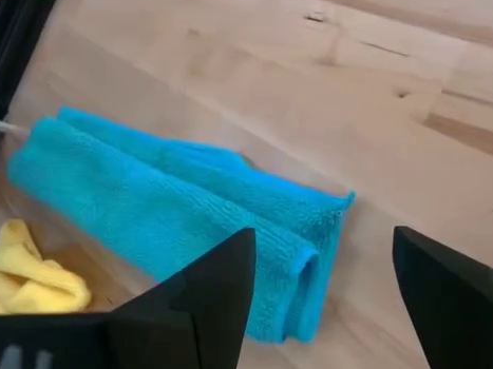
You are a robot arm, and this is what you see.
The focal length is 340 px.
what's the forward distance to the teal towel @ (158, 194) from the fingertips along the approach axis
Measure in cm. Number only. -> 9.3
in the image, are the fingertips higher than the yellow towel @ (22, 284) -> yes
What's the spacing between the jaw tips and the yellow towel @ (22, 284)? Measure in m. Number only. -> 0.258
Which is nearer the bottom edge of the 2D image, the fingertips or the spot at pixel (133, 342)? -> the spot at pixel (133, 342)
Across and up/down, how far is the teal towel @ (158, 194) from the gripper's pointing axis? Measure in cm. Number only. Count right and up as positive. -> -9.1, -2.2
